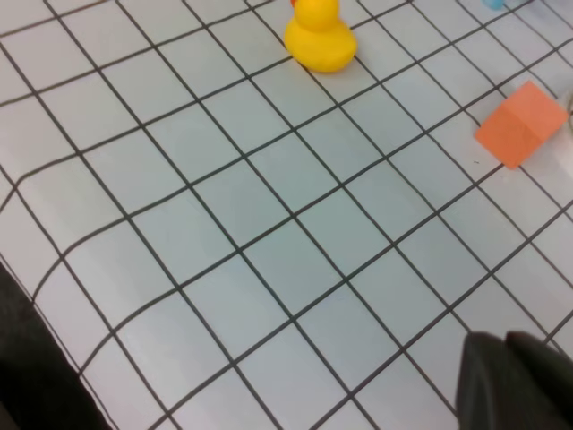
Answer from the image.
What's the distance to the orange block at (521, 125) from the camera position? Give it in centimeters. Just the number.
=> 34.8
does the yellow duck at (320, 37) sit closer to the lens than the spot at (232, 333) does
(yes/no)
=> no
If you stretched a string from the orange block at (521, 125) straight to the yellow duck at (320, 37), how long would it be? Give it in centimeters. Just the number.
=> 14.0
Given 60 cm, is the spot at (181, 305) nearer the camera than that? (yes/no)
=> yes
